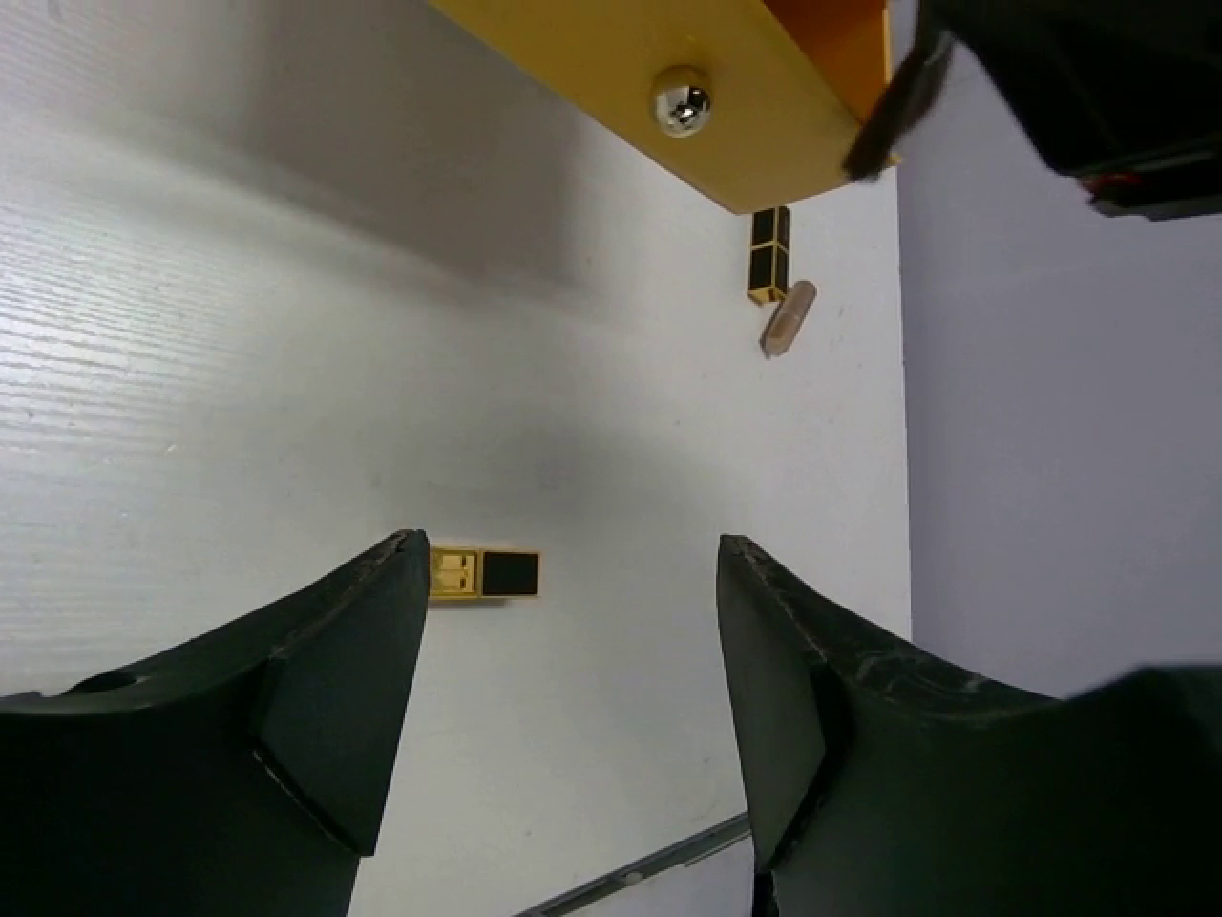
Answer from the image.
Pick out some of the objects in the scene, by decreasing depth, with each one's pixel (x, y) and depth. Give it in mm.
1. brown capsule-shaped object: [789, 316], 581 mm
2. black and yellow block: [770, 239], 559 mm
3. black and yellow block: [455, 572], 320 mm
4. yellow wooden drawer: [793, 81], 261 mm

